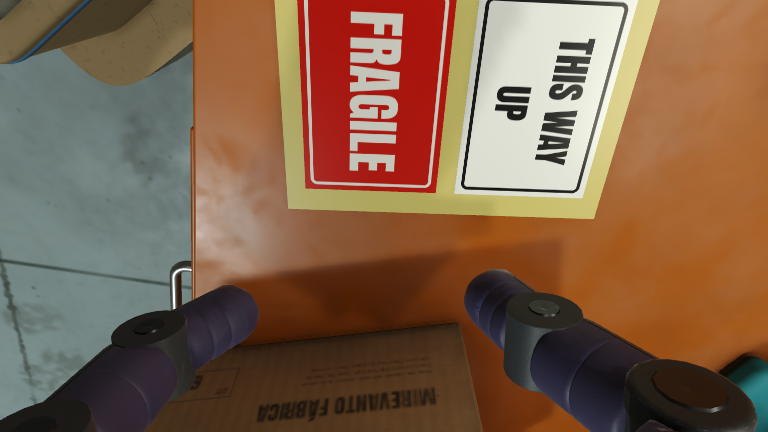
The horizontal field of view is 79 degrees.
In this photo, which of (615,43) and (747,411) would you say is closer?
(747,411)

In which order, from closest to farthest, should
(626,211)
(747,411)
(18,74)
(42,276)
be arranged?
(747,411) < (626,211) < (18,74) < (42,276)

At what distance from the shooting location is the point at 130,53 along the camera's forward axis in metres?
0.85

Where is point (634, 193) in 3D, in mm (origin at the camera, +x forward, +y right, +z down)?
(255, 137, -12)

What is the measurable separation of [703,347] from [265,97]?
319mm

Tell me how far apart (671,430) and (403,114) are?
0.18 meters

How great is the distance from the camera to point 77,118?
3.645 feet

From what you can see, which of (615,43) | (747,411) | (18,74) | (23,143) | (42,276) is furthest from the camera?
(42,276)

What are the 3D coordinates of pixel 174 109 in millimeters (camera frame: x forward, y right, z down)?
(1102, -494, -251)

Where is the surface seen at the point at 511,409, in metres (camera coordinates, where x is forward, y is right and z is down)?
(0.341, 0.093, 0.141)

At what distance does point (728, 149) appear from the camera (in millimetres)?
243

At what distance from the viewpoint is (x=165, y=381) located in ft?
0.33

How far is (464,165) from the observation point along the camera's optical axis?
244 mm

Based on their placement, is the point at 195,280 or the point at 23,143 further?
the point at 23,143

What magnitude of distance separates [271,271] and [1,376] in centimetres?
179.7

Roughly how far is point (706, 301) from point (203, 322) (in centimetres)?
30.5

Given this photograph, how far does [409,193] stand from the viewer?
0.829 ft

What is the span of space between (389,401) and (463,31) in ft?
0.63

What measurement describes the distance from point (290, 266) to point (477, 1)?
173mm

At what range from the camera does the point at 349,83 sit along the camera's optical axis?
0.732 ft

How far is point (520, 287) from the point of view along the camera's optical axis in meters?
0.12

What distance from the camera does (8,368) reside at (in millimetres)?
1516
